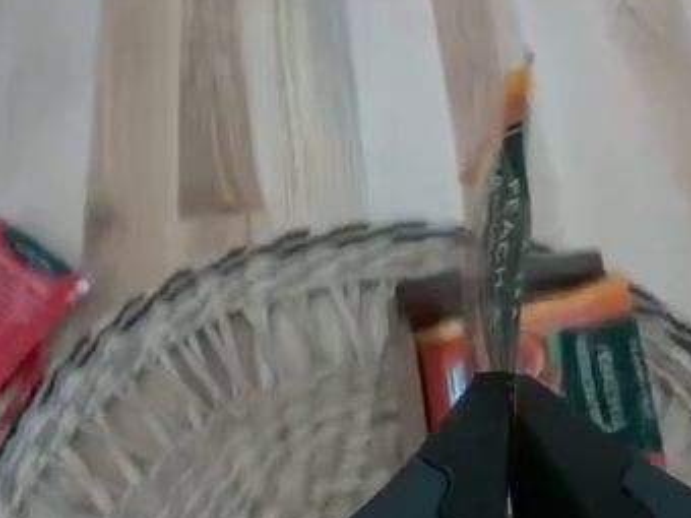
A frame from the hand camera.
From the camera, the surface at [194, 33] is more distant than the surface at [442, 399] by 14.0cm.
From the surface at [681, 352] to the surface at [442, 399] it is 11.4cm.
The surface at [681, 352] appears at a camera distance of 25.8cm.
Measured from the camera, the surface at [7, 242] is 31.5cm away.
